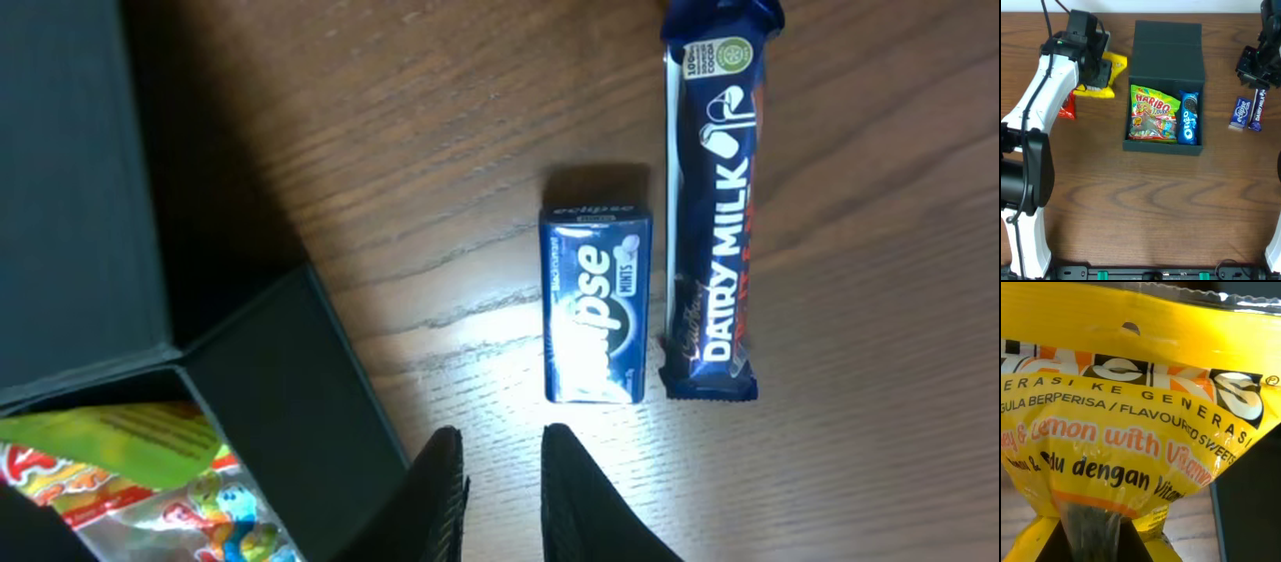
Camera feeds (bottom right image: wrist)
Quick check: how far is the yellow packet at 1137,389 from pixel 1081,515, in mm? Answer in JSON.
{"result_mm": 35}

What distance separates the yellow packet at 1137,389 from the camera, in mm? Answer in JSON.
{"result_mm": 80}

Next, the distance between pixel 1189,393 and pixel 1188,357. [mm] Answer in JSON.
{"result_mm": 11}

